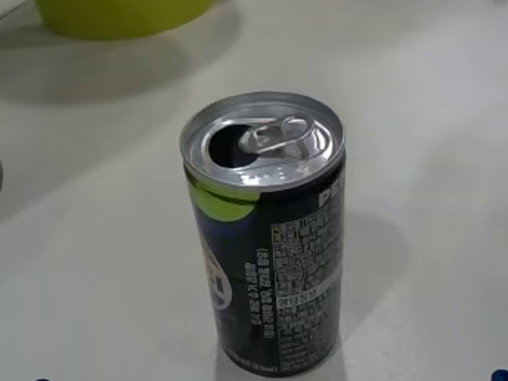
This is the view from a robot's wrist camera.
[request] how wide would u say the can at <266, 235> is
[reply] 4.9 cm
